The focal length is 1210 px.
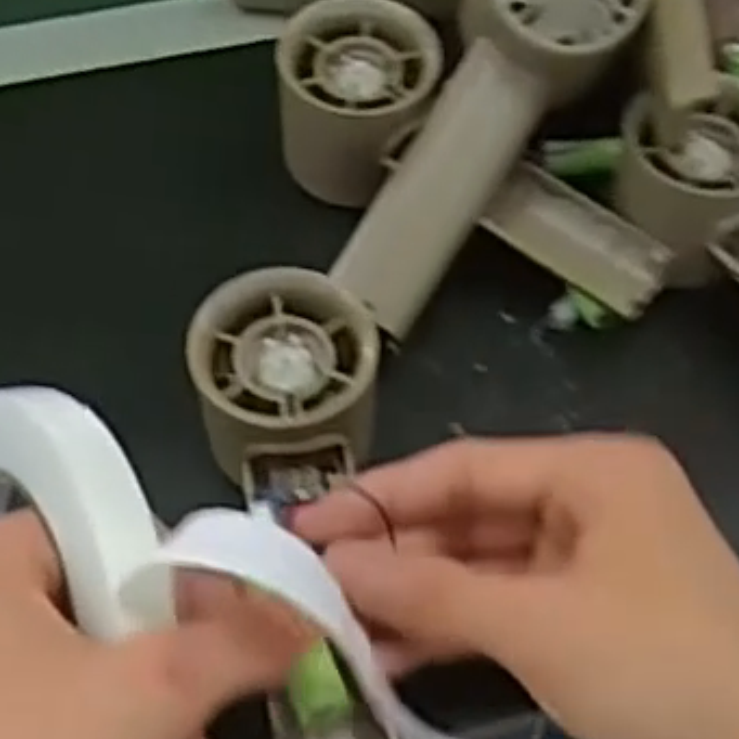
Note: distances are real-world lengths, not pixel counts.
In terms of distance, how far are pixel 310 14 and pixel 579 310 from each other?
14.6cm

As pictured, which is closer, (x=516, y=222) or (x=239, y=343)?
(x=239, y=343)

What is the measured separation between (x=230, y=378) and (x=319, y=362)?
0.092 ft

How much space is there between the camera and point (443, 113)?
1.400ft

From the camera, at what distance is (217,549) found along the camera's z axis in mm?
272

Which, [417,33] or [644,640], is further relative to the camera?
[417,33]

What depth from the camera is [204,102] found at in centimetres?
52.9

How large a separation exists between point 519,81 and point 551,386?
0.349 ft

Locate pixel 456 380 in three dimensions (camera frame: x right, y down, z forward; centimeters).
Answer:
(3.1, 0.4, 43.2)

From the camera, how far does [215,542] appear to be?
0.893 ft

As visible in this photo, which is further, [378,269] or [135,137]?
[135,137]

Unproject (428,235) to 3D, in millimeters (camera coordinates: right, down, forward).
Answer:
(20, -46, 421)

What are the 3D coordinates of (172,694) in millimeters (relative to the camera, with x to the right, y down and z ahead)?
(-42, 69, 255)

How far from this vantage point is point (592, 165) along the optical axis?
454mm

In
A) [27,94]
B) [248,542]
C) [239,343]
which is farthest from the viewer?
[27,94]

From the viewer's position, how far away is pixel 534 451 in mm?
317

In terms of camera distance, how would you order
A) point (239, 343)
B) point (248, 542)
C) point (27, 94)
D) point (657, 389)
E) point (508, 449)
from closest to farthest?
1. point (248, 542)
2. point (508, 449)
3. point (239, 343)
4. point (657, 389)
5. point (27, 94)

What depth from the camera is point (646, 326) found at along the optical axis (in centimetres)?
43.6

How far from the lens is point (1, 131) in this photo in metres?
0.491

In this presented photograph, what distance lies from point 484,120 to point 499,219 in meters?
0.040

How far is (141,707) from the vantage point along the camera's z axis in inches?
9.84

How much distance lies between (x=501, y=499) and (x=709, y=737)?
0.084 meters

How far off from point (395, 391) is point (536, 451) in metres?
0.119
